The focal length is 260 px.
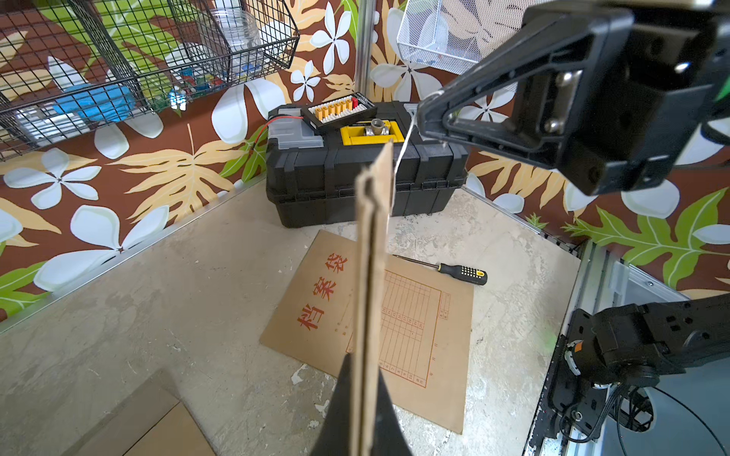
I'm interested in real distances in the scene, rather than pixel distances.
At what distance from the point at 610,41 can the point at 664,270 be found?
723 mm

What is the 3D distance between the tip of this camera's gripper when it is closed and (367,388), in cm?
3.1

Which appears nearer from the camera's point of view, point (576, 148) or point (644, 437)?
point (576, 148)

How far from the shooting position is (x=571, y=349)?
445mm

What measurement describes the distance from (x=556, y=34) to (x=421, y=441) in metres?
0.451

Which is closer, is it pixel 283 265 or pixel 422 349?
pixel 422 349

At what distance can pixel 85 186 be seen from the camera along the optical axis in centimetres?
42.9

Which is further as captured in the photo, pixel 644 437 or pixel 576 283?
pixel 576 283

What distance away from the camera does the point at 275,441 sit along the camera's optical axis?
1.149 ft

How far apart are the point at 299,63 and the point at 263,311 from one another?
1.767ft

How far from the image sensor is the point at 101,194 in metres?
0.452

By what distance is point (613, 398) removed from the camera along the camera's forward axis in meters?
0.409

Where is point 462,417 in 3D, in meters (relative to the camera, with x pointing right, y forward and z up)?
(0.152, 0.388, -0.276)

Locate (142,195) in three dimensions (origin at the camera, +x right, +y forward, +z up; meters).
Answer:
(-0.435, 0.503, 0.052)

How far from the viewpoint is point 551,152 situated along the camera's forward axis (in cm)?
14.1

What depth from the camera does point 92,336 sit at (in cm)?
41.1

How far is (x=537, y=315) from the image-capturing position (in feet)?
1.631

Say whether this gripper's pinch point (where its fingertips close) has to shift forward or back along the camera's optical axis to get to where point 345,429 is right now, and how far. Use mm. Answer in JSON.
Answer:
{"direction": "back", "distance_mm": 33}

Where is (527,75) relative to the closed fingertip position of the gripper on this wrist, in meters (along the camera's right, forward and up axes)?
(0.078, 0.026, 0.117)

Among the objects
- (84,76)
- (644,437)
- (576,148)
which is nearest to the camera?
(576,148)

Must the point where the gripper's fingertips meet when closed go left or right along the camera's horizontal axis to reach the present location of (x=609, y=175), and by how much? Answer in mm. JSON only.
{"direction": "right", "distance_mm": 113}

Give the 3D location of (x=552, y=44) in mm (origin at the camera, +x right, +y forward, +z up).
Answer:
(84, 112, 74)

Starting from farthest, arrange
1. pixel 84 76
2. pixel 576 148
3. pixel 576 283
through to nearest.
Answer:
pixel 576 283 > pixel 84 76 > pixel 576 148

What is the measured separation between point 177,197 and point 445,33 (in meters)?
0.699

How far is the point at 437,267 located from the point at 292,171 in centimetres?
34.2

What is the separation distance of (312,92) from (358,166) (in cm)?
35.2

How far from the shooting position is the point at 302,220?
1.808ft
